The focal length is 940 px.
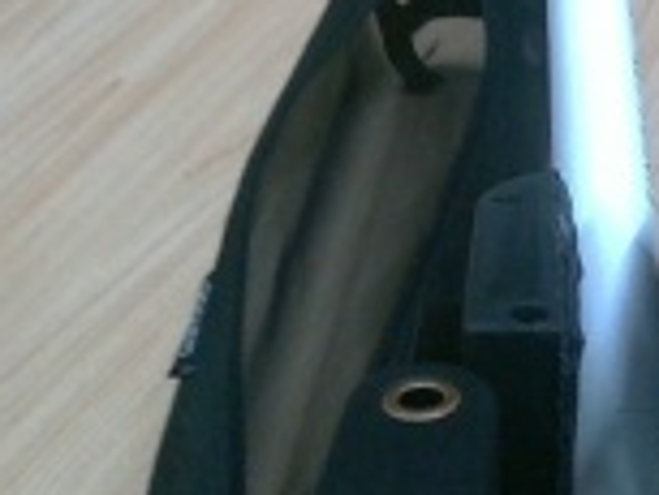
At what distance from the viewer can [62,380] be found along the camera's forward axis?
0.288m

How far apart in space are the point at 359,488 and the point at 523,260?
0.030m

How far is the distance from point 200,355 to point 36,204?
159 millimetres

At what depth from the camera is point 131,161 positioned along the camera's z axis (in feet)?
1.111

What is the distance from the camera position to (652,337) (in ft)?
0.313

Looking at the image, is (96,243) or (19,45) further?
(19,45)

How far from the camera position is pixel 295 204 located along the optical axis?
0.284 meters

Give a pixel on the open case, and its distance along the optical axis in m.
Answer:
(329, 200), 0.302 m

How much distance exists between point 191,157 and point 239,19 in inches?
2.85

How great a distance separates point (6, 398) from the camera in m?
0.289

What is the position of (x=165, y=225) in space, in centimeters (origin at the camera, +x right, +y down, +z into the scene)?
(-5.0, -0.7, 31.6)

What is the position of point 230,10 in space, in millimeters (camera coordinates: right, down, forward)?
(-37, -93, 381)

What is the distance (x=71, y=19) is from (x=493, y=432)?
0.363 m

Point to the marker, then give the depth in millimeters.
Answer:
(596, 71), 127 millimeters

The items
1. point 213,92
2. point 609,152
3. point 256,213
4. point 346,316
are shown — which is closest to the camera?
point 609,152

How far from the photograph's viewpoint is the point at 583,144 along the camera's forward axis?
0.118m

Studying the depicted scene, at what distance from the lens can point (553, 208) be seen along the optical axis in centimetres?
9.4

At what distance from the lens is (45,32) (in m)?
0.396

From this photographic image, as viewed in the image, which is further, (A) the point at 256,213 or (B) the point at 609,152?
(A) the point at 256,213
